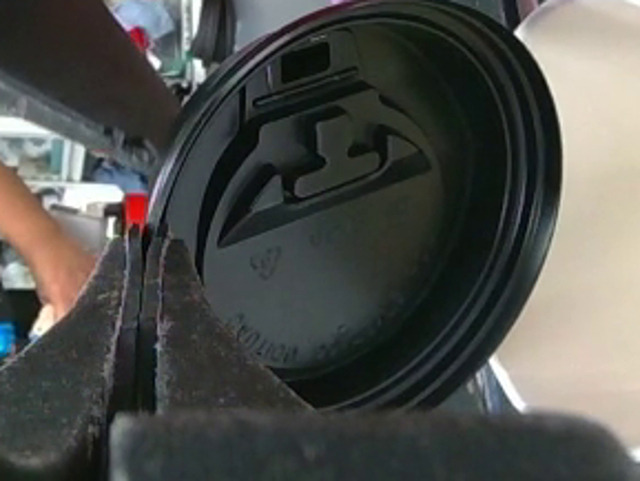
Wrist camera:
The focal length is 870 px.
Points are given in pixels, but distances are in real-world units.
direct distance the spot at 202,479–the spot at 96,422: 42 mm
estimated 3D distance, the spot at 428,216 to the spot at 182,54: 2121 mm
distance camera to the spot at 96,422: 72 mm
